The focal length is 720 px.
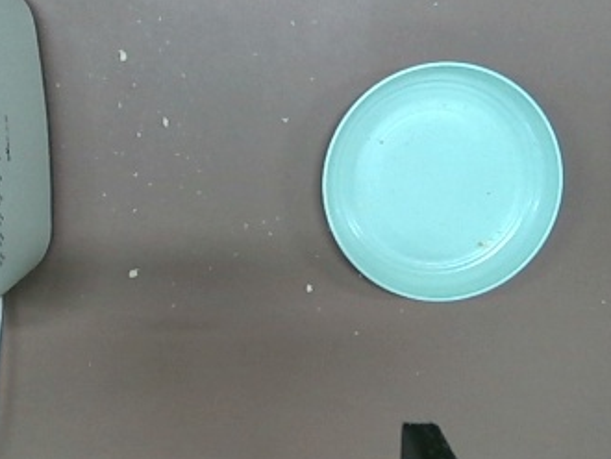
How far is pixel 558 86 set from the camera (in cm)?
61.6

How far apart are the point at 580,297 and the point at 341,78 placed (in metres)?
0.283

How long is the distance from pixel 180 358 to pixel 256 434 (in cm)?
9.6

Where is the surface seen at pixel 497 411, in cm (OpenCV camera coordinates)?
(16.7, 15.9, 66.7)

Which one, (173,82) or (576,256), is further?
(576,256)

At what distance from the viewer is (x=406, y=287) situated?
2.032 ft

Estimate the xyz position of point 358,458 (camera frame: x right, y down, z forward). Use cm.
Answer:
(4.5, 20.1, 66.3)

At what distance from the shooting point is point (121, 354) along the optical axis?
62.4 centimetres

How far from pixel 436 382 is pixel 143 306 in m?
0.265

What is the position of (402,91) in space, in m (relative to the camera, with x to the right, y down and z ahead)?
(0.079, -0.114, 0.592)

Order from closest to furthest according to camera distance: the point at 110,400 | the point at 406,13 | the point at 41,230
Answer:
1. the point at 41,230
2. the point at 406,13
3. the point at 110,400

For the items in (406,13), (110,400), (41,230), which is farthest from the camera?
(110,400)

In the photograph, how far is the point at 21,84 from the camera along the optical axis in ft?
1.632

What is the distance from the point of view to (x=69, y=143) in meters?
0.584

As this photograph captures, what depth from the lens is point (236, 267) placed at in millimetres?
619

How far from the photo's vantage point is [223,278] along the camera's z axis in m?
0.619

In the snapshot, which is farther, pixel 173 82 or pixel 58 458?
pixel 58 458

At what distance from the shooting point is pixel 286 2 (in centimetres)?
58.0

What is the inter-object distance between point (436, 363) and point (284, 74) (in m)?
0.284

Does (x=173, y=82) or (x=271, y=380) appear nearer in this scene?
(x=173, y=82)

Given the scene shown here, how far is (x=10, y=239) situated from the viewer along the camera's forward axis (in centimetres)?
46.9

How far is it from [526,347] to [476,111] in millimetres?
213

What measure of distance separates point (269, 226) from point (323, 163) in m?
0.070
